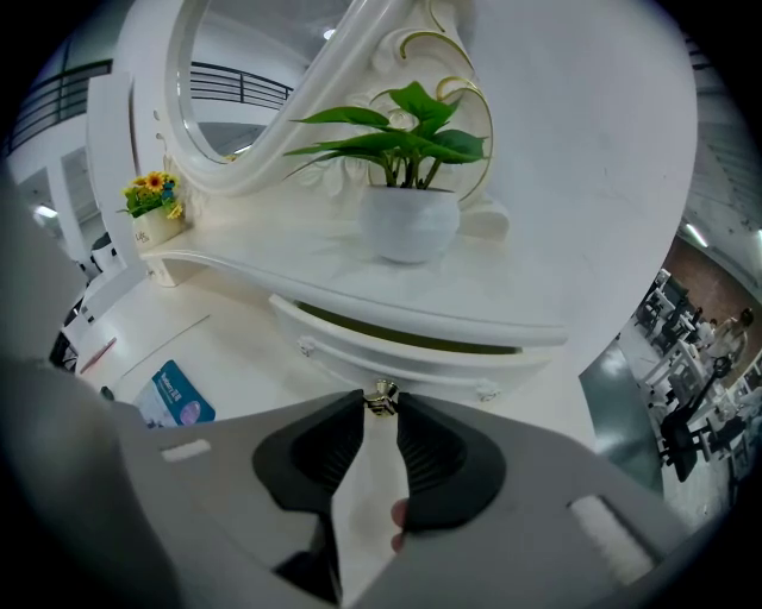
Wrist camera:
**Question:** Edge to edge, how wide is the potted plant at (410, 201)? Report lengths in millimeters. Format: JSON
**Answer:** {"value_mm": 53}

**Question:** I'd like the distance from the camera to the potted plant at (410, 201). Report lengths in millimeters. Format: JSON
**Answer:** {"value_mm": 76}

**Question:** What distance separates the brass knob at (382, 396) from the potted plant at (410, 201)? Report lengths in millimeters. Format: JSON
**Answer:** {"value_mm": 109}

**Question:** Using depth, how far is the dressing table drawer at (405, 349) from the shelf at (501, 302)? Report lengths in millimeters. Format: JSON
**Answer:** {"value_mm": 57}

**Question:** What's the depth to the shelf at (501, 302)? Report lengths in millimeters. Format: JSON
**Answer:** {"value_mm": 85}

